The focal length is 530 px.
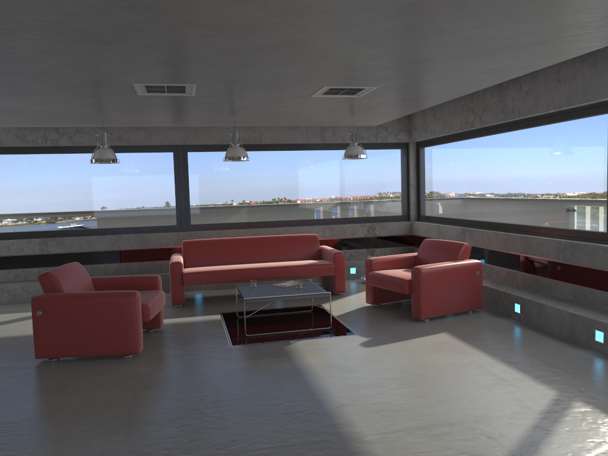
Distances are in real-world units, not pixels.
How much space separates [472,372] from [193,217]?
5929mm

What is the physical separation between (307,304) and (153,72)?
4.16 metres

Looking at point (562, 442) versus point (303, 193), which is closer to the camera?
point (562, 442)

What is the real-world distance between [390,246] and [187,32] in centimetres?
722

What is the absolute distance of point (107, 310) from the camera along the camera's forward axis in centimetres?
521

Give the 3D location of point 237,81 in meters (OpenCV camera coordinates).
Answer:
(-0.60, -1.34, 4.79)

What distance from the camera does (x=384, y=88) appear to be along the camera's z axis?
5384 mm

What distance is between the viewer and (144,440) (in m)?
3.52

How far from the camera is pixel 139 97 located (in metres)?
5.44

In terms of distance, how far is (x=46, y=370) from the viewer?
16.4ft

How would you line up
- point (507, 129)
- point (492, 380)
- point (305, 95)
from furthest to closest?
point (507, 129)
point (305, 95)
point (492, 380)

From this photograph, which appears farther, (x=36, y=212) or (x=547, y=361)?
(x=36, y=212)

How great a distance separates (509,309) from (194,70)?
15.2ft

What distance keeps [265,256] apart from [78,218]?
10.5 feet

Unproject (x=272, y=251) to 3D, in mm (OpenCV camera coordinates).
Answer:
(-516, 381, 8546)

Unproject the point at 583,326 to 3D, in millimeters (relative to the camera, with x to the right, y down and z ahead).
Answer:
(2784, 983, 5237)

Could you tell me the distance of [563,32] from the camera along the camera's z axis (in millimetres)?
3539

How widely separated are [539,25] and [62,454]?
4.10 meters

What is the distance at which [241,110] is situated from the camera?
257 inches

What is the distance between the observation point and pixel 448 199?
29.4ft

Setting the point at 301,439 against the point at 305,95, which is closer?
the point at 301,439

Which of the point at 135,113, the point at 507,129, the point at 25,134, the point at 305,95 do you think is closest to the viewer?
the point at 305,95

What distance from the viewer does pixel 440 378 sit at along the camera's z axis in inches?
177
